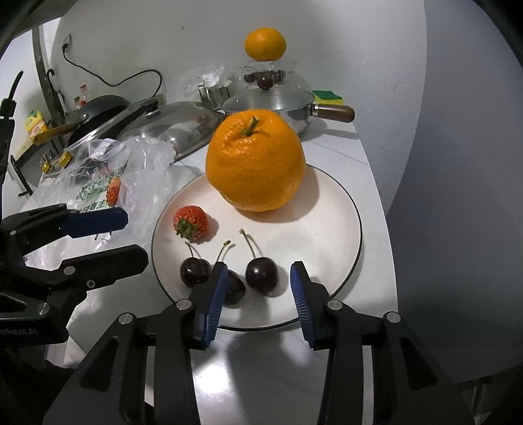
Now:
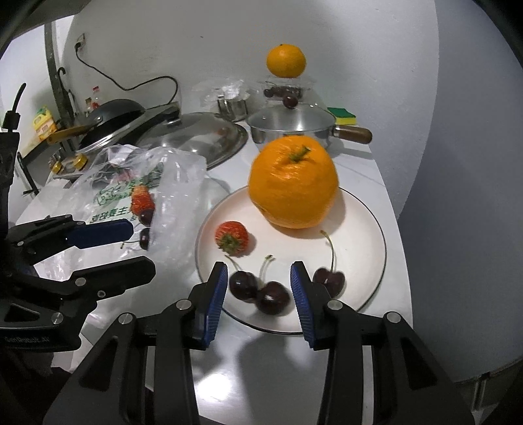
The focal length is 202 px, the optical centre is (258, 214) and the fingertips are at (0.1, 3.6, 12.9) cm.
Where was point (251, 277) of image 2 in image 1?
[203, 264]
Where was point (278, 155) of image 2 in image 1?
[228, 130]
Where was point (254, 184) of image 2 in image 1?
[208, 164]
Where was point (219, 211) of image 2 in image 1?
[181, 197]
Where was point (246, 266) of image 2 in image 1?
[205, 253]
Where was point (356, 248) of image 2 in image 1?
[329, 233]
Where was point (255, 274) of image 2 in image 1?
[209, 261]
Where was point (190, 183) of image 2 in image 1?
[155, 170]
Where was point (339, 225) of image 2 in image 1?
[311, 208]
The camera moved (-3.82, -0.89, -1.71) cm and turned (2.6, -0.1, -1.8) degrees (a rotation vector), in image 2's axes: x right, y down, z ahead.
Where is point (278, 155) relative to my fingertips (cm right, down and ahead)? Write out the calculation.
Same point in image 1: (228, 130)
Lens distortion: small
Without the rotation = (228, 130) rotated by (-2.6, 0.1, 1.8) degrees = (231, 140)
Parallax in x = 231 − 278 = -47 px
Pixels from centre = 231 − 258 = -27 px
Depth = (focal length × move right − pixels from centre × move ahead) / parallax = (202 × (-3.82) − (-27) × (-1.71)) / (-47) = (-771.64 − 46.17) / (-47) = -817.81 / (-47) = 17.4 cm
Right of the camera = (x − centre x) × depth / focal length = (278 − 258) × 17.4 / 202 = 1.7 cm
Down from the camera = (y − centre y) × depth / focal length = (155 − 214) × 17.4 / 202 = -5.1 cm
Offset = (right, down, depth) − fingertips = (1.7, -5.1, 17.4) − (0.1, 3.6, 12.9) = (1.6, -8.7, 4.5) cm
Between the fingers? no
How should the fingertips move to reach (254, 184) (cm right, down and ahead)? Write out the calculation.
Same point in image 1: (208, 164)
Lens distortion: small
Without the rotation = (208, 164) rotated by (-2.6, 0.1, 1.8) degrees = (210, 172)
Parallax in x = 210 − 254 = -44 px
Pixels from centre = 210 − 258 = -48 px
Depth = (focal length × move right − pixels from centre × move ahead) / parallax = (202 × (-3.82) − (-48) × (-1.71)) / (-44) = (-771.64 − 82.08) / (-44) = -853.72 / (-44) = 19.4 cm
Right of the camera = (x − centre x) × depth / focal length = (254 − 258) × 19.4 / 202 = -0.4 cm
Down from the camera = (y − centre y) × depth / focal length = (184 − 214) × 19.4 / 202 = -2.9 cm
Offset = (right, down, depth) − fingertips = (-0.4, -2.9, 19.4) − (0.1, 3.6, 12.9) = (-0.5, -6.5, 6.5) cm
Between the fingers? no
